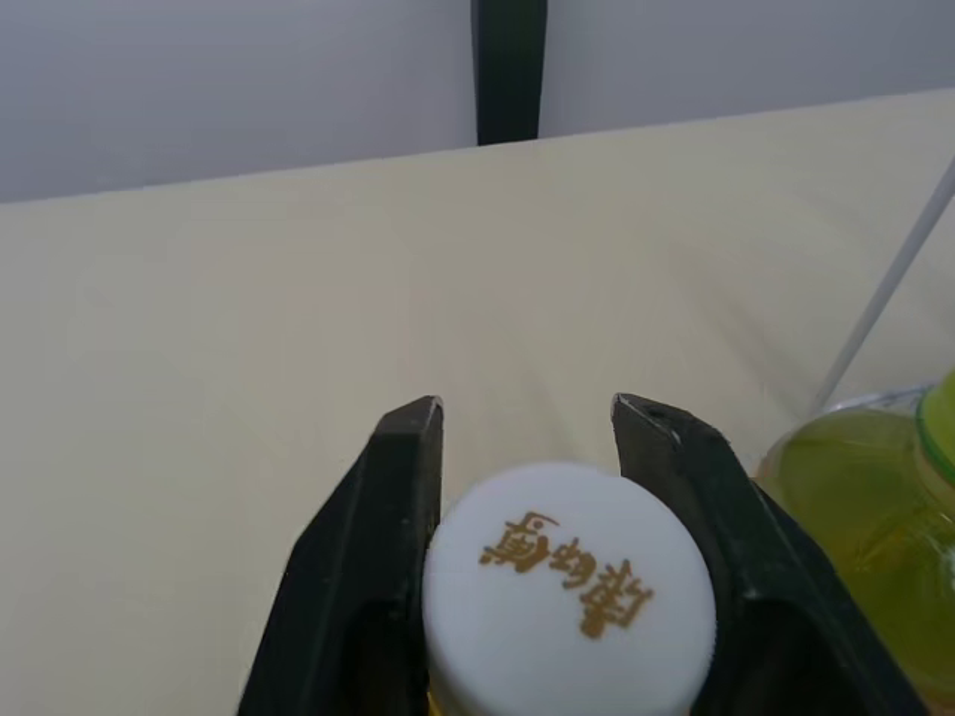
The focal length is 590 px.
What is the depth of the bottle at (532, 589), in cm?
6.4
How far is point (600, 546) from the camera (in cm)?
6.5
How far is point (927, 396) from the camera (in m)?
0.10
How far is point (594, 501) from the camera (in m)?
0.07
